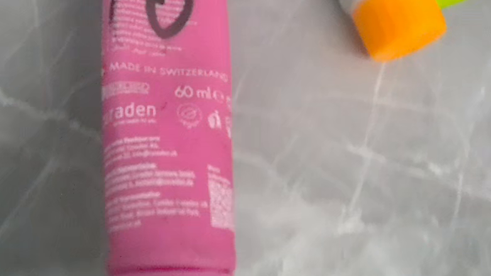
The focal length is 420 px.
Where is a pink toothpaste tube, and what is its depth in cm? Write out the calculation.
Pixel: (169, 106)
Edge pixels: (102, 140), (231, 138)
Apparent size = √((231 - 102)² + (140 - 138)²) = 129 px
Physical size ≈ 3.0 cm
Distance from the camera = focal length × physical size / apparent size = 420 × 3.0 / 129 = 9.8 cm
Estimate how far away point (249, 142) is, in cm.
15.2
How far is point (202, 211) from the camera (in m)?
0.09
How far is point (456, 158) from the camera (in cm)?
16.7
